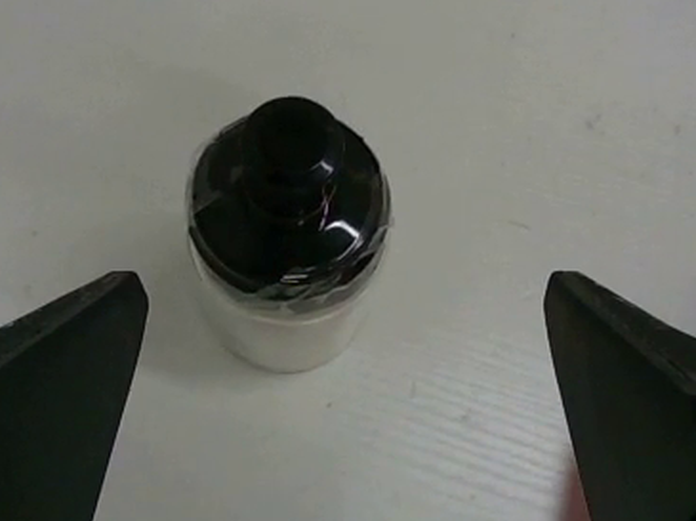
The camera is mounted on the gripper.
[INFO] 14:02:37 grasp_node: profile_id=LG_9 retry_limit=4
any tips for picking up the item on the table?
Centre the gripper over it, then close gently around the body so it doesn't tip over.
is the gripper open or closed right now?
Open
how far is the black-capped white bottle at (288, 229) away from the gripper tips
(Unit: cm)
4.9
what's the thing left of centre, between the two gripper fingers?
white bottle with black top
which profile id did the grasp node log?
The grasp node logged profile id LG_9.
